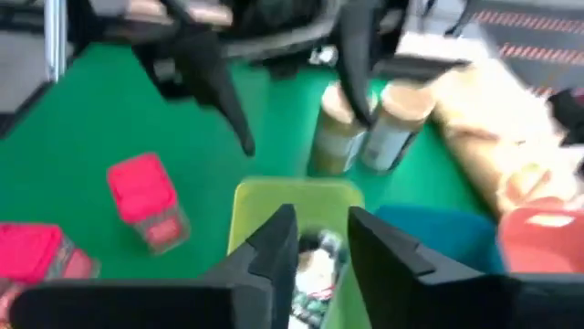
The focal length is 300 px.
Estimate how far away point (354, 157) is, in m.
0.381
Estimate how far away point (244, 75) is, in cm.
50.9
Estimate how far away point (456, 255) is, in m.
0.342
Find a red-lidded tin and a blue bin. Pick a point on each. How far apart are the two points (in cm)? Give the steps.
Red-lidded tin: at (140, 184), depth ≈ 26.4 cm
Blue bin: at (454, 232), depth ≈ 33.0 cm
Gap across the image ≈ 32.2 cm
Depth gap = 33.0 − 26.4 = 6.6 cm
Straight-line distance = √(gap across the image² + depth gap²) = √(32.2² + 6.6²) = 32.9 cm
